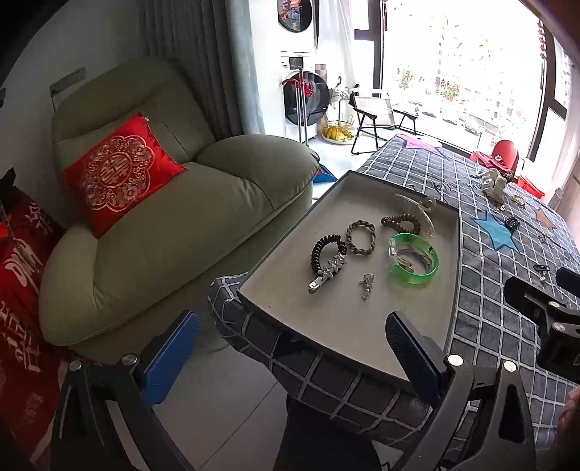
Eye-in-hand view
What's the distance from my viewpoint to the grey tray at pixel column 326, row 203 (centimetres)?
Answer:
It's roughly 32.8 cm from the lens.
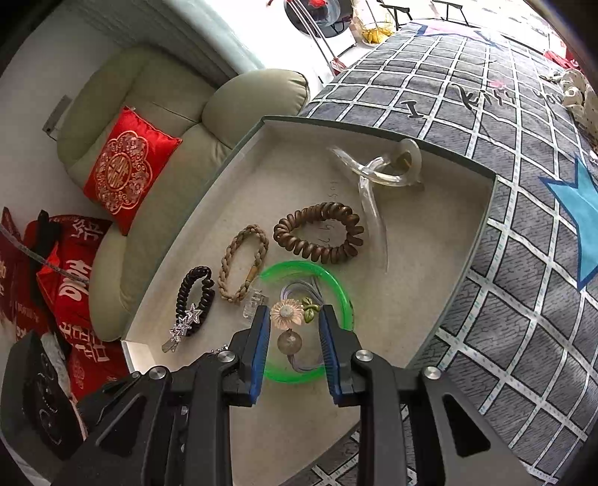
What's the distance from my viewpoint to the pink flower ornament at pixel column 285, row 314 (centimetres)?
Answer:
It's roughly 12.3 cm from the lens.
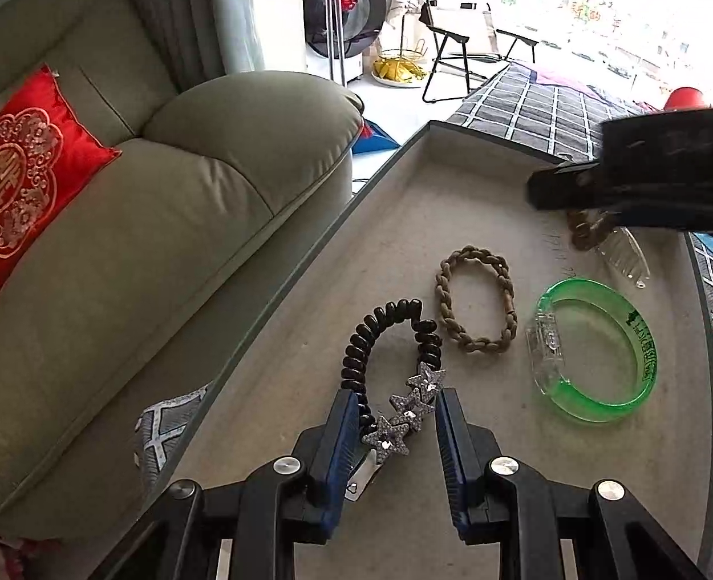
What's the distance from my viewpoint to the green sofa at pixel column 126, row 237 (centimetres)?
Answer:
It's roughly 36.7 cm from the lens.
